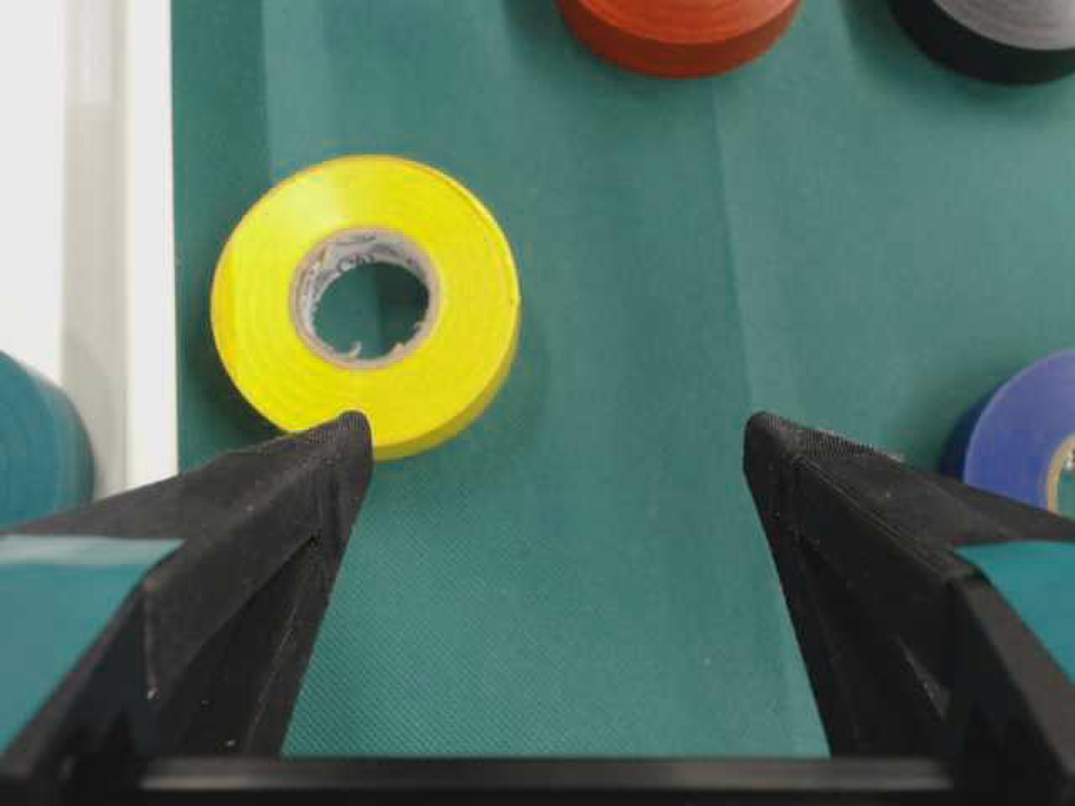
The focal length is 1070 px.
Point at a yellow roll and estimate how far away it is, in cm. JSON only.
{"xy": [353, 210], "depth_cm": 26.1}
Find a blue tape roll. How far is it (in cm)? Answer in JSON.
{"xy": [46, 462], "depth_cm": 24.1}
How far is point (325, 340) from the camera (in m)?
0.271
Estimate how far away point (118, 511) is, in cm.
11.3
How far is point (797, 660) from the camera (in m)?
0.251
